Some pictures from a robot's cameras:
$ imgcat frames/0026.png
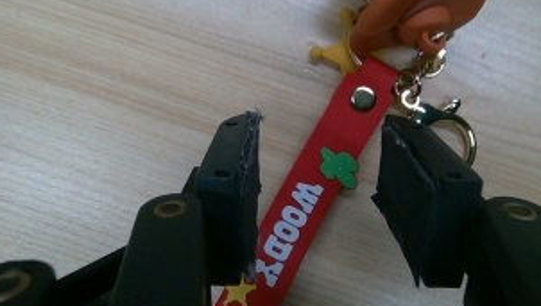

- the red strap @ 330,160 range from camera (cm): 12.1
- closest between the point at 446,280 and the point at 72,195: point at 446,280
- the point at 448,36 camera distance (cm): 11.9
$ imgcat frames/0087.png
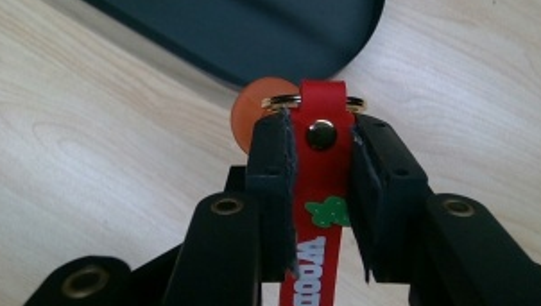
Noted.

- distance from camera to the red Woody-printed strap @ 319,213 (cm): 10.6
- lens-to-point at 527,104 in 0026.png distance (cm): 12.5
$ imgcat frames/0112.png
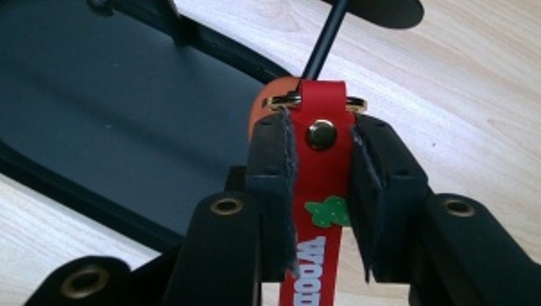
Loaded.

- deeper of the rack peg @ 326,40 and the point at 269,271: rack peg @ 326,40
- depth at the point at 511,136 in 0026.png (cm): 12.6
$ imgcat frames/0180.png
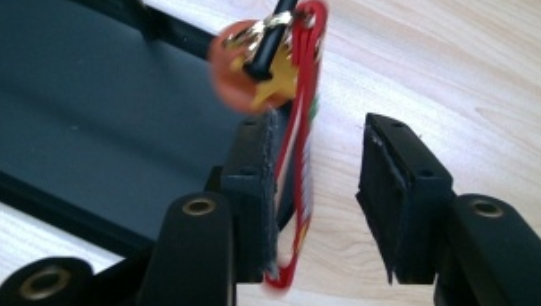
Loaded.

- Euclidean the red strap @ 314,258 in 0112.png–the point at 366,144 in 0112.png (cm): 4.1
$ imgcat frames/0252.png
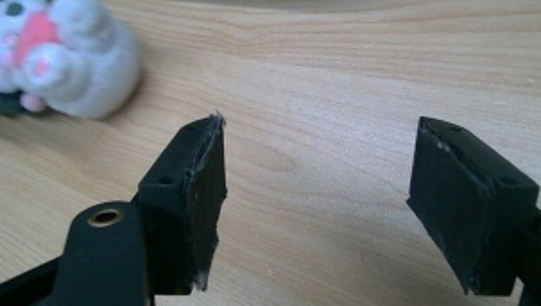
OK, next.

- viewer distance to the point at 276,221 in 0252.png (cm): 14.6
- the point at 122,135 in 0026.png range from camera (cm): 13.1
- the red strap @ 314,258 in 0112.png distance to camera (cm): 11.5
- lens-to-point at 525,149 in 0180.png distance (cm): 29.8
